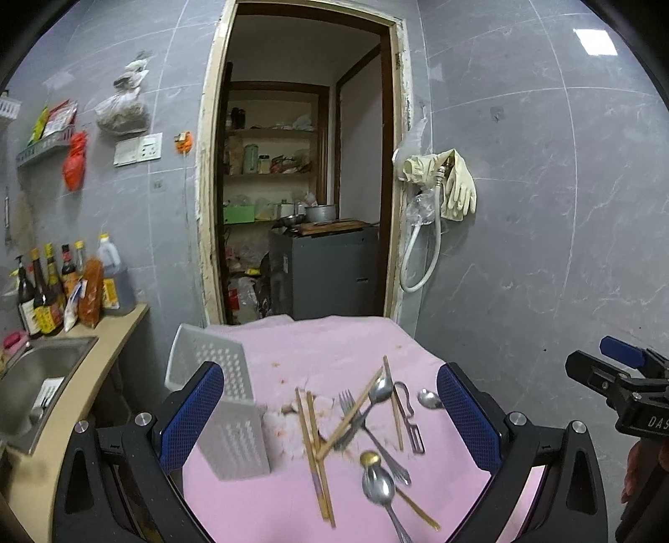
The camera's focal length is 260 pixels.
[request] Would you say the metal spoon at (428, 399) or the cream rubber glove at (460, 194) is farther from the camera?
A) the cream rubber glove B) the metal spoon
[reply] A)
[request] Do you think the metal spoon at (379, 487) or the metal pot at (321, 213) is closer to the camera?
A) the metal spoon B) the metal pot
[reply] A)
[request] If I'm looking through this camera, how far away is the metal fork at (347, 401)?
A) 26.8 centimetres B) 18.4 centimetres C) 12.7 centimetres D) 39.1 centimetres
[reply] D)
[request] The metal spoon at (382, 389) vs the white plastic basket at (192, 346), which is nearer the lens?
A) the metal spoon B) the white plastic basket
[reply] B)
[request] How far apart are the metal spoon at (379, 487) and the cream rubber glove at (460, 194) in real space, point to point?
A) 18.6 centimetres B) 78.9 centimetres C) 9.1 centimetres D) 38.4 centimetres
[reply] B)
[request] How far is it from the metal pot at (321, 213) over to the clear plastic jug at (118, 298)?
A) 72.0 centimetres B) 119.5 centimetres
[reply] B)
